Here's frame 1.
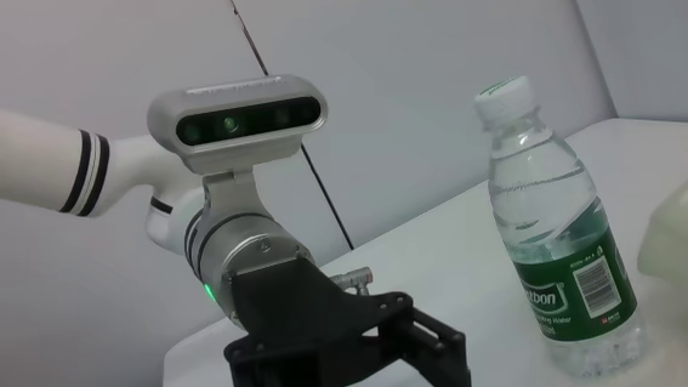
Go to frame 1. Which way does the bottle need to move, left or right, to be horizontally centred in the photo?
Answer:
Left
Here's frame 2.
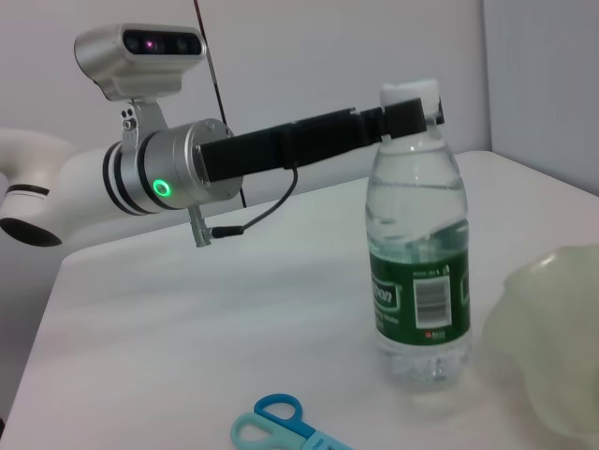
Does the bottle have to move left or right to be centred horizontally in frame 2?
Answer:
Left
